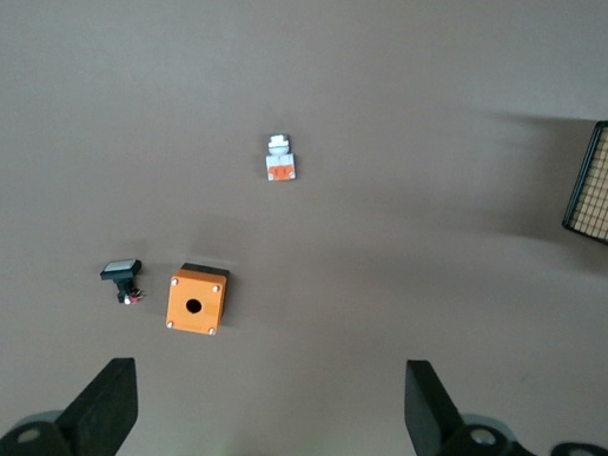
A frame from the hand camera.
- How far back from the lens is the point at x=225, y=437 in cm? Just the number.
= 75.6
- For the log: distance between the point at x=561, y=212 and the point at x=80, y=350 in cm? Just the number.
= 76.3
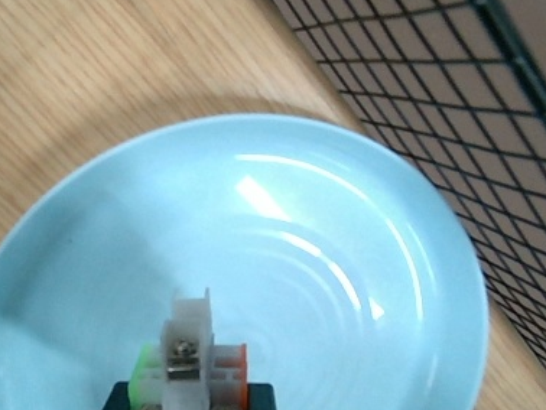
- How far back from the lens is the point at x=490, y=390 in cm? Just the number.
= 24.6
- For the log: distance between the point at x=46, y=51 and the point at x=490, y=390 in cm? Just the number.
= 22.0
